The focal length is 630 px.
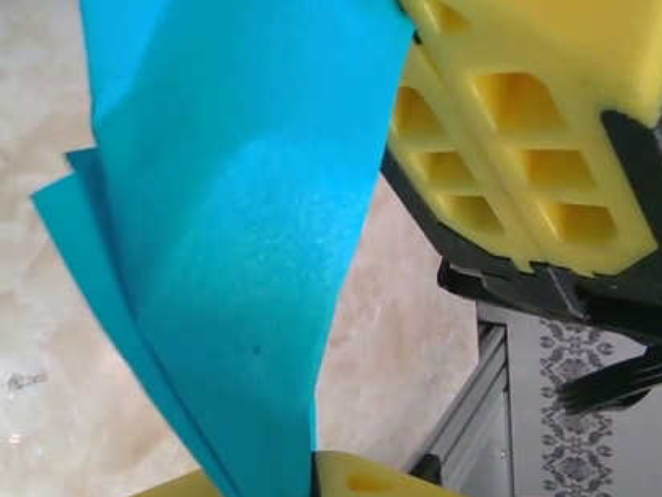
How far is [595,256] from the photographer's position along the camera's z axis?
98mm

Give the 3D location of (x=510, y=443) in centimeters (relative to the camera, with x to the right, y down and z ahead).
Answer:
(20.2, 22.0, 72.3)

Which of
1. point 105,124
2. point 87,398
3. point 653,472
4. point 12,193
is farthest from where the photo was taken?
point 653,472

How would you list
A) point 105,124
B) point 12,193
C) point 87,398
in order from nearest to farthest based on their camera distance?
point 105,124, point 12,193, point 87,398

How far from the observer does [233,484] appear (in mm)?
65

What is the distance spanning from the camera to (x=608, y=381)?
148 mm

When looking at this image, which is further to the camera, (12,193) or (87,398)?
(87,398)

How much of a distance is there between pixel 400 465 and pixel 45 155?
36.0cm

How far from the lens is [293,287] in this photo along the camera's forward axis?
0.227 feet

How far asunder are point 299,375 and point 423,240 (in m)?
0.425

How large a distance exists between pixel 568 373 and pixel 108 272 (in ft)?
2.204

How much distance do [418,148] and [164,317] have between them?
5.5 centimetres

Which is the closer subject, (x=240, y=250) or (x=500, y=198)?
(x=240, y=250)

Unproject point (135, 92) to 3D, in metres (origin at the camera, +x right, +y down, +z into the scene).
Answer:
(-0.019, -0.015, 0.060)

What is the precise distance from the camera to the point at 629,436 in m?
0.650

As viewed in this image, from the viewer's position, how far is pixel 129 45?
0.059m

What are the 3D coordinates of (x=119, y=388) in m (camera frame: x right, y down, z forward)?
(-0.081, 0.054, 0.238)

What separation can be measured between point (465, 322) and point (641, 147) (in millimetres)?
516

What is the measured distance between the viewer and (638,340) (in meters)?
0.118

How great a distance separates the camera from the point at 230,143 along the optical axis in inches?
2.56

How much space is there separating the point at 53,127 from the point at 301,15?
167 millimetres

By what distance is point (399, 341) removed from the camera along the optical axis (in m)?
0.457
